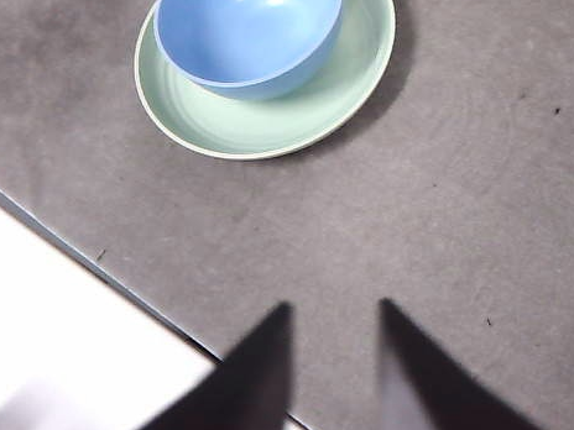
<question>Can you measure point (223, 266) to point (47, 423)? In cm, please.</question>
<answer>about 14.8 cm</answer>
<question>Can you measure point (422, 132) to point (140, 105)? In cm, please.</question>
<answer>about 22.5 cm</answer>
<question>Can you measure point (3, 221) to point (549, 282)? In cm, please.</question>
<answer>about 39.3 cm</answer>
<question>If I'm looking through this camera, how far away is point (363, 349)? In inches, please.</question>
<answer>about 13.4 in</answer>
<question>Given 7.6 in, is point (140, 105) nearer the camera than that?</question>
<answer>nope</answer>
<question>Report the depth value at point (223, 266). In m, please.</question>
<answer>about 0.384 m</answer>
